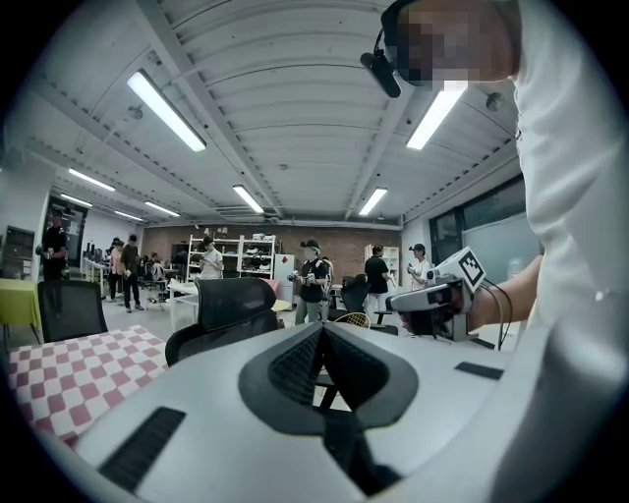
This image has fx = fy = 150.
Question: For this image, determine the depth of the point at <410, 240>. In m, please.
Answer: 3.979

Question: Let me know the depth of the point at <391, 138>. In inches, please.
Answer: 62.4

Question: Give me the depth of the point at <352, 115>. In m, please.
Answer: 1.331

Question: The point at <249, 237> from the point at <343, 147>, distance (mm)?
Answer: 3837

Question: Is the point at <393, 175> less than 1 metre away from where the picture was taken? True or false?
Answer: false

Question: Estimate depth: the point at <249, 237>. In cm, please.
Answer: 451.4

